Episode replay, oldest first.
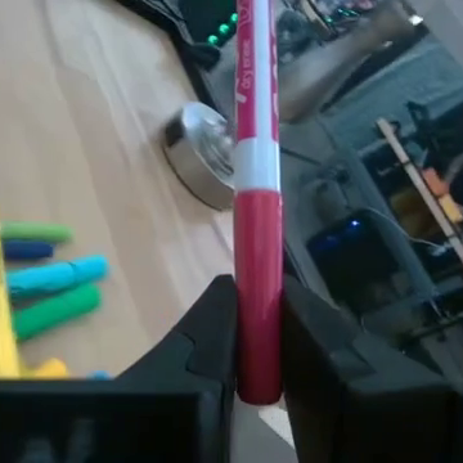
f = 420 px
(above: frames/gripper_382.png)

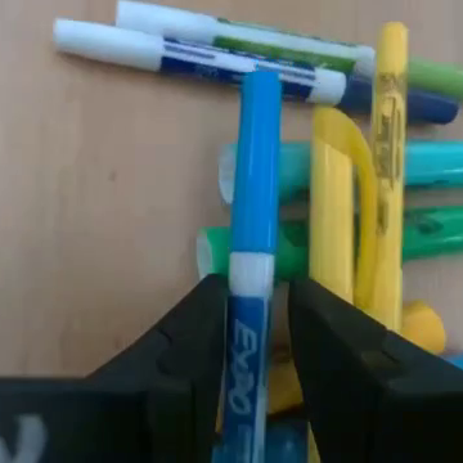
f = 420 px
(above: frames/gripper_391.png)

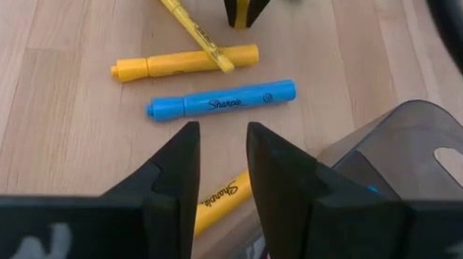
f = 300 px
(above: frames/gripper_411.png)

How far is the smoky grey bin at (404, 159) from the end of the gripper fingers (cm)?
about 18.5 centimeters
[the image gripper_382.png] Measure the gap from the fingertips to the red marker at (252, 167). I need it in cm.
about 3.6 centimeters
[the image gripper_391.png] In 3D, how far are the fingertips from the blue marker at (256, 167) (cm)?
about 3.5 centimeters
